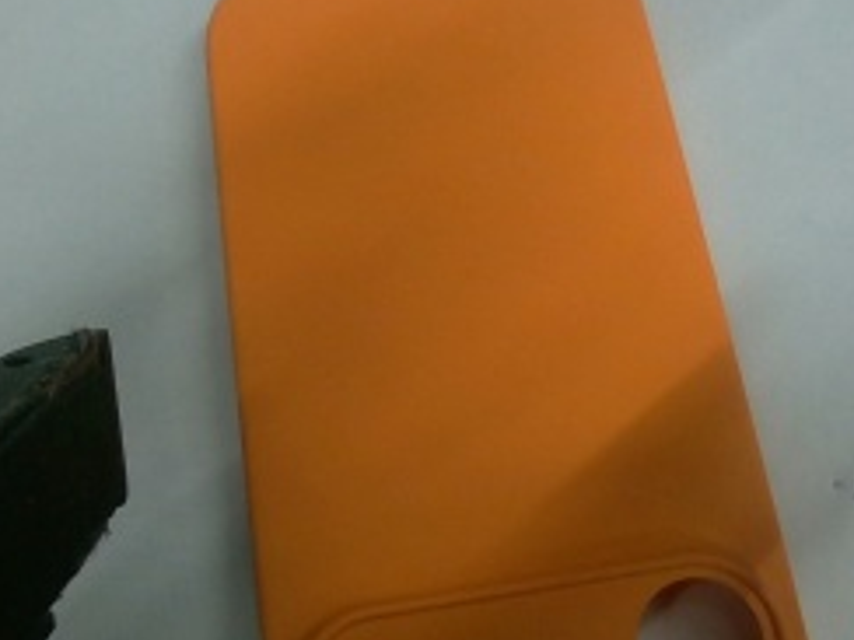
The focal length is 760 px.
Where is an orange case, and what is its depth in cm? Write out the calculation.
Location: (502, 459)
Endpoints: (240, 372), (727, 323)
Size in the image = sqrt((727 - 240)**2 + (372 - 323)**2) = 489 px
Actual size ~ 7.5 cm
Distance = focal length * actual size / size in the image = 760 * 7.5 / 489 = 11.7 cm
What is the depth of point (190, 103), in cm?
13.6
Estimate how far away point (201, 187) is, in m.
0.133
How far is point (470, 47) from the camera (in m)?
0.128
